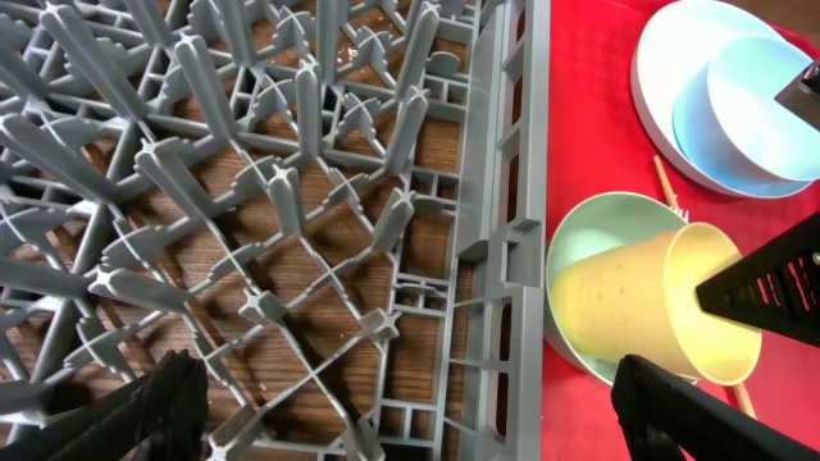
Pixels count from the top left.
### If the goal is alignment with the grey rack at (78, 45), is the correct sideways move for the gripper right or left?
left

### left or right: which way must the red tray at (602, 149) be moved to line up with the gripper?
left

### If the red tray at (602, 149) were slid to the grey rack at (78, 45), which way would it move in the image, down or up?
up

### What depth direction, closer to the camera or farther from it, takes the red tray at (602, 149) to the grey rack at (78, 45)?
closer

